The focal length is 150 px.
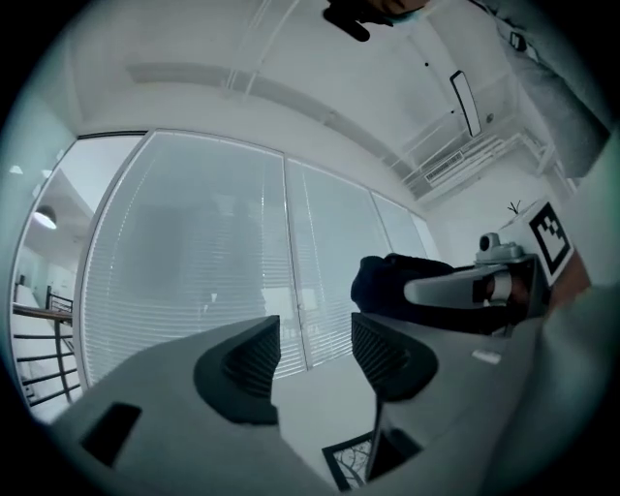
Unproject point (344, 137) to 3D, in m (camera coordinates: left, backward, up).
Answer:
(-0.514, -2.044, 1.755)

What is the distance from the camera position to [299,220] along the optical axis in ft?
3.115

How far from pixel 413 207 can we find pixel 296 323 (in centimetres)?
291.3

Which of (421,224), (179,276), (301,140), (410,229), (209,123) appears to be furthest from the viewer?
(421,224)

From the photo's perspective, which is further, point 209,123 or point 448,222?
point 448,222

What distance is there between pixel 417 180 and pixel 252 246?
3593 mm

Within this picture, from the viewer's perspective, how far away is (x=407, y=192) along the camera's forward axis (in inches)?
104.92

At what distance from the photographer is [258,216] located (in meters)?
0.802

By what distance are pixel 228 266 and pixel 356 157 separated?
2138 mm

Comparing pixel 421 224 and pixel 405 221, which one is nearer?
pixel 405 221

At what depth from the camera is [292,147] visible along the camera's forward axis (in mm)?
1224

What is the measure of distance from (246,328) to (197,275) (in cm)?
66.9

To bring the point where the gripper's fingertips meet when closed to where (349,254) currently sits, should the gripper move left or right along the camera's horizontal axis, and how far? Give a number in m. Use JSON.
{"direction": "right", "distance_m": 0.262}

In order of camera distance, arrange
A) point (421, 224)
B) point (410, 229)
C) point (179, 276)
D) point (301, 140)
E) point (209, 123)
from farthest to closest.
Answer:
point (421, 224), point (410, 229), point (301, 140), point (209, 123), point (179, 276)

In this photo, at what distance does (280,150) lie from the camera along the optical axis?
112.3 cm

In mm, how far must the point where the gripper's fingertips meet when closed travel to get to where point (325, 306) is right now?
745

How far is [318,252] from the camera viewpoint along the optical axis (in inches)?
36.31

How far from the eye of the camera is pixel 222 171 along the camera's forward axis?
2.553 feet

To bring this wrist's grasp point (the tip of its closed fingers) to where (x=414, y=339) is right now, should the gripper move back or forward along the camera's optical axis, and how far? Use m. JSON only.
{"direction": "back", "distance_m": 0.060}

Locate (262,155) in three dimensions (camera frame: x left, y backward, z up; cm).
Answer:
(39.8, -100.5, 69.6)

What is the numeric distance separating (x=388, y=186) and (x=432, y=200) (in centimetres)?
174.2

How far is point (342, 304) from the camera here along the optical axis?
85.1cm

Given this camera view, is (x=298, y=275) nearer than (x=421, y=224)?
Yes

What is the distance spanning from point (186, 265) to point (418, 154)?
3547mm

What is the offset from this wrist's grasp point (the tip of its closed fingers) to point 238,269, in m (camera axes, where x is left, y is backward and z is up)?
(0.359, -0.531, -0.068)

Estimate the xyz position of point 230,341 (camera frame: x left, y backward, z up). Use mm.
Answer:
(36, -52, -43)

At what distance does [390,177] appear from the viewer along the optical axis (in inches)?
93.91
